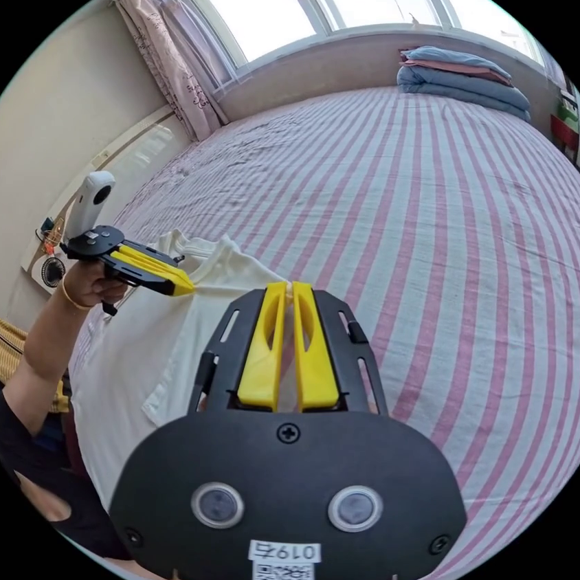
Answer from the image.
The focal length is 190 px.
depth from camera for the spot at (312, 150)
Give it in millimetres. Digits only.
435
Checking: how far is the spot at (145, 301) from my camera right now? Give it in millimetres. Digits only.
374
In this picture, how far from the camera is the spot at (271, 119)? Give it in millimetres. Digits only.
902
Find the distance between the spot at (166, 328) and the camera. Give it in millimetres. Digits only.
298
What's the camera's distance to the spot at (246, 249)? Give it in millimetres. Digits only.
324
